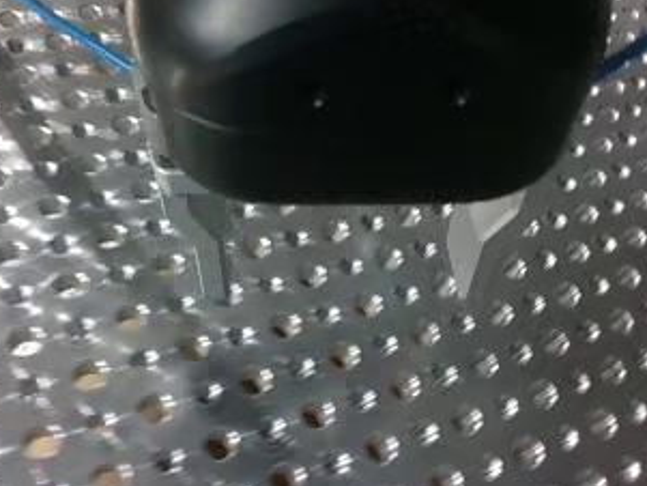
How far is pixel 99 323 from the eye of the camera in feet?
0.594

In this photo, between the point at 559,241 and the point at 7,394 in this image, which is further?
the point at 559,241

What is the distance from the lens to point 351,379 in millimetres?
190

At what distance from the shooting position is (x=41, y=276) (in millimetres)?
184

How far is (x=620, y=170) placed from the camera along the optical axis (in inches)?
10.65

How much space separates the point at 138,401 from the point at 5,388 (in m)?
0.034

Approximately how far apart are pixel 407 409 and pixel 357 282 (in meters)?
0.043

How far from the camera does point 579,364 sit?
21.2cm

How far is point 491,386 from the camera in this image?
0.200 metres

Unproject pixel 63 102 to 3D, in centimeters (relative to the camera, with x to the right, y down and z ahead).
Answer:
(-8.8, -4.8, 22.0)

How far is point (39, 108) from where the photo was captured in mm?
216

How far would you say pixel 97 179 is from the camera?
206 mm

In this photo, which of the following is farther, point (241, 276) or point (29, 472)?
point (241, 276)

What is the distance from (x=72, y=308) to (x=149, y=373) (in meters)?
0.029

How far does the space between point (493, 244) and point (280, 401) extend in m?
0.074

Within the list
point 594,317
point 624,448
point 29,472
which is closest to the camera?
point 29,472

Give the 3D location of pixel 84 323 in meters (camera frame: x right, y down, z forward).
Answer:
(-0.067, 0.023, 0.180)

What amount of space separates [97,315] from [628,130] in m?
0.227

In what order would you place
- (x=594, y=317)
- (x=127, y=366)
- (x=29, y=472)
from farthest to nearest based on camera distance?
(x=594, y=317)
(x=127, y=366)
(x=29, y=472)

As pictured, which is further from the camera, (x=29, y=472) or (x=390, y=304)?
(x=390, y=304)

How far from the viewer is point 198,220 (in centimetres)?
13.9

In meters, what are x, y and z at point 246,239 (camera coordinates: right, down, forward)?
(-0.025, -0.001, 0.208)

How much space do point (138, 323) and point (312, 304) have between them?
2.06 inches
